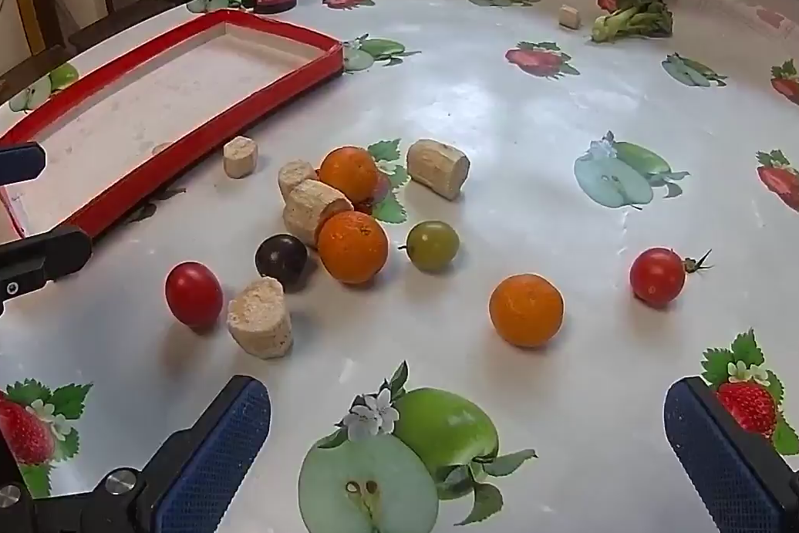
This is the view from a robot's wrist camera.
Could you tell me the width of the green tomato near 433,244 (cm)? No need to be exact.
3 centimetres, roughly.

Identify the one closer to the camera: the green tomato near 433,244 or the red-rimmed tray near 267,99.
the green tomato

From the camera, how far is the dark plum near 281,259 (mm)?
Close to 225 millimetres.

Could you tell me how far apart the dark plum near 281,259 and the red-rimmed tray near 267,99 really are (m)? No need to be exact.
0.16 metres or so.

